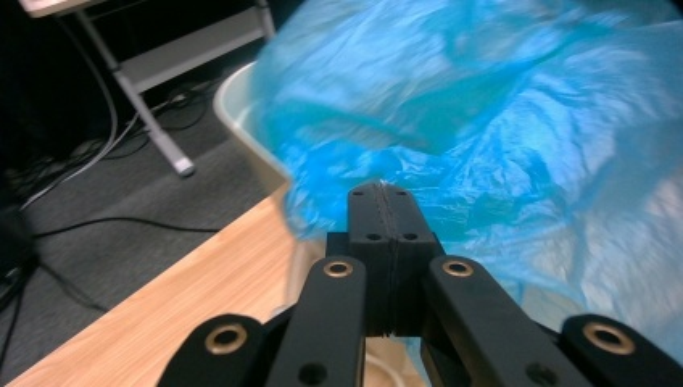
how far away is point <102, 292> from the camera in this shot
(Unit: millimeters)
About 1192 mm.
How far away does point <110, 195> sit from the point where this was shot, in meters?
Close to 1.509 m.
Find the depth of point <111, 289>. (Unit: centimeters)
Around 119.4 cm.
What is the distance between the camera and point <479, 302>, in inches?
The depth is 2.5 in.
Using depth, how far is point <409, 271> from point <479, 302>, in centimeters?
I get 2.3 cm.
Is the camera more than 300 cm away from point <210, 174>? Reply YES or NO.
NO
